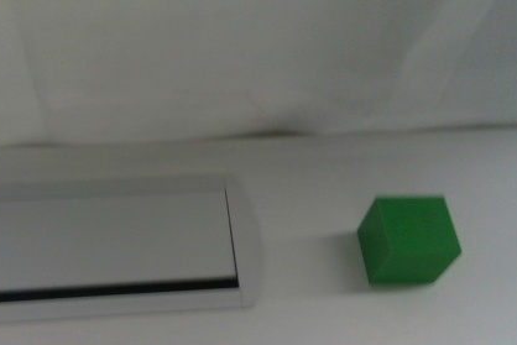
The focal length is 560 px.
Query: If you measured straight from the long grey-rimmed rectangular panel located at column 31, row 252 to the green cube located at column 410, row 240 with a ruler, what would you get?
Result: 28.4 centimetres
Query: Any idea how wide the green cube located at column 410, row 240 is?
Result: 7.1 centimetres
